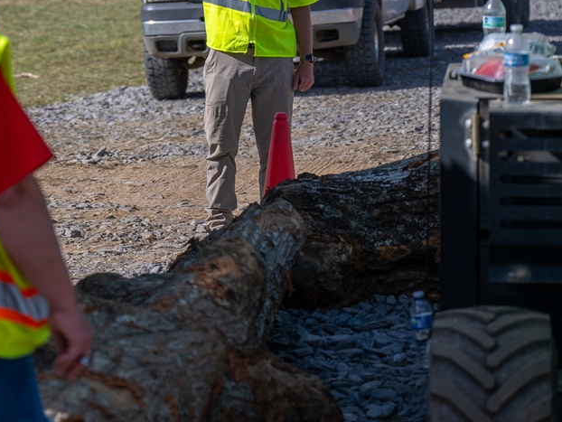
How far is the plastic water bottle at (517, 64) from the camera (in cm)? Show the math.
Edge pixels: (517, 24), (517, 103)
Physical size ≈ 23.7 cm
Apparent size = 103 - 24 = 79 px
Focal length ≈ 2900 px
Depth = focal length · physical size / apparent size = 2900 · 23.7 / 79 = 870.0 cm
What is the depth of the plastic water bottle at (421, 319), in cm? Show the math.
Edge pixels: (421, 290), (421, 341)
Physical size ≈ 16.5 cm
Apparent size = 341 - 290 = 51 px
Depth = focal length · physical size / apparent size = 2900 · 16.5 / 51 = 938.2 cm
